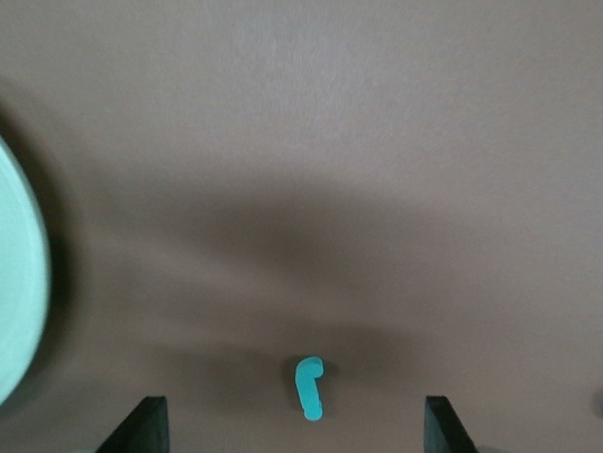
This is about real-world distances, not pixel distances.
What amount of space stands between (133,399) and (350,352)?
11.8cm

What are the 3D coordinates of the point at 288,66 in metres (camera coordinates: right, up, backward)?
(-0.006, 0.072, -0.200)

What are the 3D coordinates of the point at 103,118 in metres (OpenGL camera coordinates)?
(-0.090, 0.049, -0.204)

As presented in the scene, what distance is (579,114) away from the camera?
203 millimetres

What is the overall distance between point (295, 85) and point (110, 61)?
0.272 ft

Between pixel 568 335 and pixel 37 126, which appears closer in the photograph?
pixel 37 126

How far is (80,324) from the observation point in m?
0.22

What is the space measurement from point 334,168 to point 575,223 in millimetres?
126

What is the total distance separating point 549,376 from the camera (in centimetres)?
23.0

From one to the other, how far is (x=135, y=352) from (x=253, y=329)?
62 mm

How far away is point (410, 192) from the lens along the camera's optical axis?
210mm

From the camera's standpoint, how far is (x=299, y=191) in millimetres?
210

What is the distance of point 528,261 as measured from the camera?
0.711 ft

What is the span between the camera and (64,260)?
21.6 cm

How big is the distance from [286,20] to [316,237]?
99 mm

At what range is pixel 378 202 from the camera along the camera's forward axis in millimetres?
211

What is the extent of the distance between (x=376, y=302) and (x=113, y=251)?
0.435ft

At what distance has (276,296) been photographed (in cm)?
22.1

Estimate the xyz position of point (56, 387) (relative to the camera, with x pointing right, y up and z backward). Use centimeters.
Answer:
(-12.7, -8.4, -22.9)

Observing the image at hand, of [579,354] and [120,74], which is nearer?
[120,74]
